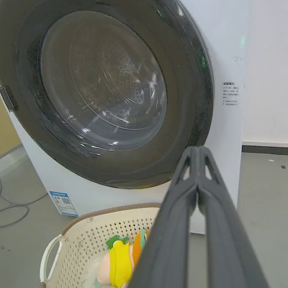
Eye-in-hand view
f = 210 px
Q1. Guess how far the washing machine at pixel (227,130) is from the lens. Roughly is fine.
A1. 42 centimetres, roughly.

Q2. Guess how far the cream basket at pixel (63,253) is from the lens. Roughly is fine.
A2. 57 centimetres, roughly.

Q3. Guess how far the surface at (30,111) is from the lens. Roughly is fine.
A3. 57 centimetres, roughly.

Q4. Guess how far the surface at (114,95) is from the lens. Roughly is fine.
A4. 54 centimetres, roughly.

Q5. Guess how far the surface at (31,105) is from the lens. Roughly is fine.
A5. 56 centimetres, roughly.

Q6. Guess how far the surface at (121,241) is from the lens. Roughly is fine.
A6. 64 centimetres, roughly.

